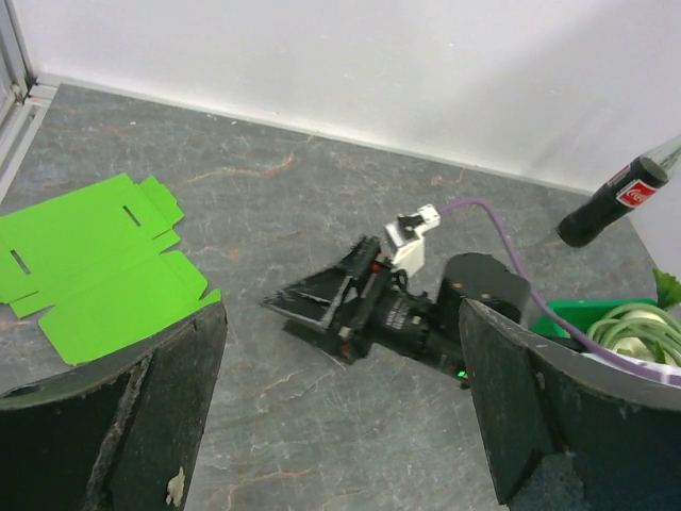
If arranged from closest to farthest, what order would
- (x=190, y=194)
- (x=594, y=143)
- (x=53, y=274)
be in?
(x=53, y=274)
(x=190, y=194)
(x=594, y=143)

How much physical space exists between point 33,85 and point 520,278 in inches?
27.03

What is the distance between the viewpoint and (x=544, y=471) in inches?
3.39

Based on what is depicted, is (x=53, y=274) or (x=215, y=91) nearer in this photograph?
(x=53, y=274)

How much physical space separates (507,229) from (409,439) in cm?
43.3

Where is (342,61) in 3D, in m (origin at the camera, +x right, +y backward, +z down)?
(-0.008, -0.646, -0.304)

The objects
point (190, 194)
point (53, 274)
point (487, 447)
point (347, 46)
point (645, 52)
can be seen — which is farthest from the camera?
point (645, 52)

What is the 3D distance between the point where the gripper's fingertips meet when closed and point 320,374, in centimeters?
35.4

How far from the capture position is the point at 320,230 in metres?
0.60

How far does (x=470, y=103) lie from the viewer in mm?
733

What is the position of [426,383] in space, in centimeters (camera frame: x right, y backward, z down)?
(9.9, -52.0, 15.9)

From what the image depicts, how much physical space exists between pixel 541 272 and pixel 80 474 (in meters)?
0.75

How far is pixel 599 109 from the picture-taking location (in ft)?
2.53

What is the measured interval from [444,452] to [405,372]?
100mm

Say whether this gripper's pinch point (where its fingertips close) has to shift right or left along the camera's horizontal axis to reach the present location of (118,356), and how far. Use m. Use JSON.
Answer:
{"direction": "left", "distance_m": 0.050}

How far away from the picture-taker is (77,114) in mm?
574

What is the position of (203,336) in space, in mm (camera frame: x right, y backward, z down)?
(-43, -126, 24)

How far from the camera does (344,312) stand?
0.38m

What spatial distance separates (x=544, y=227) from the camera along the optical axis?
0.79 m

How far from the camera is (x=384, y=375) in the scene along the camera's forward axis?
50.8 centimetres

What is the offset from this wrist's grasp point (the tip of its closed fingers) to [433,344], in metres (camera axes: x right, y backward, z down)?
(0.078, -0.216, 0.057)

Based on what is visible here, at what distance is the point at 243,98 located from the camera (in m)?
0.68

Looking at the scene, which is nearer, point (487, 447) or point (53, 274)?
point (487, 447)

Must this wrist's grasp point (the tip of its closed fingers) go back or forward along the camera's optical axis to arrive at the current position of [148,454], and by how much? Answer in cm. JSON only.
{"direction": "back", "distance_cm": 5.8}

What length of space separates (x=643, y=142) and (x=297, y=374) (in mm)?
847

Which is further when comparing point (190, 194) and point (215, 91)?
point (215, 91)

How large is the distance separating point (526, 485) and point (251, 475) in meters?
0.37
